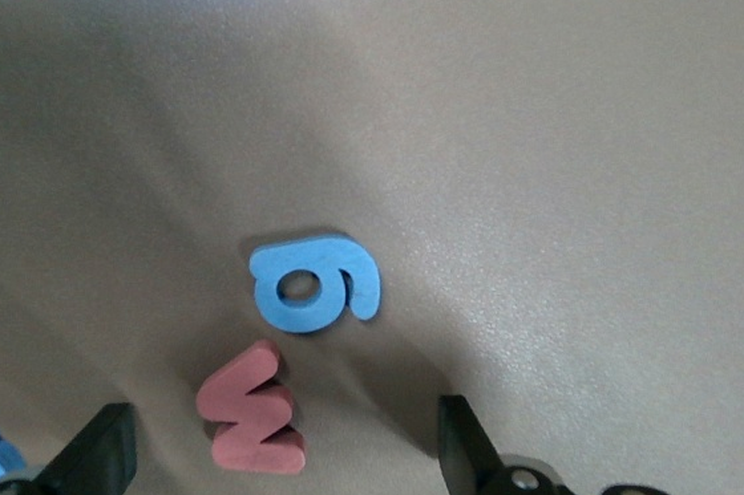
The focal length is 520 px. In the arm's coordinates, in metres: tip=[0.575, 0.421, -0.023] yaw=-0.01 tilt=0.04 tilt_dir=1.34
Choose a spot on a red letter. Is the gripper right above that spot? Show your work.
Red letter: at (253, 426)
Going straight down, the gripper lands at: (287, 404)
Offset right in the picture: about -0.008 m
Offset up in the picture: about 0.006 m (measured in the arm's xy plane; from this camera angle, the point appears below the landing spot)
Picture right, in the arm's axes = (cos(yaw), sin(yaw)) = (cos(-0.01), sin(-0.01)) = (1.000, -0.010)
Picture up, in the arm's axes = (-sin(yaw), cos(yaw)) = (0.010, 1.000)
Move = offset right * picture right + offset up * picture up = -0.008 * (1.000, -0.010) + 0.006 * (0.010, 1.000) = (-0.008, 0.006) m
New position = tip + move = (0.575, 0.421) + (-0.008, 0.006) = (0.567, 0.427) m
Distance to move = sqrt((-0.008)^2 + 0.006^2) = 0.010 m
Lined up (within 0.02 m)? 0.010 < 0.02, so yes
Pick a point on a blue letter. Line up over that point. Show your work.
Blue letter: at (315, 282)
Going straight down, the gripper lands at: (287, 404)
Offset right in the picture: about 0.010 m
Offset up in the picture: about 0.044 m
Picture right, in the arm's axes = (cos(yaw), sin(yaw)) = (cos(-0.01), sin(-0.01)) = (1.000, -0.010)
Picture up, in the arm's axes = (-sin(yaw), cos(yaw)) = (0.010, 1.000)
Move = offset right * picture right + offset up * picture up = 0.010 * (1.000, -0.010) + 0.044 * (0.010, 1.000) = (0.010, 0.044) m
New position = tip + move = (0.575, 0.421) + (0.010, 0.044) = (0.585, 0.465) m
Distance to move = sqrt(0.010^2 + 0.044^2) = 0.045 m
Lined up to begin with (within 0.02 m)? 0.045 >= 0.02, so no
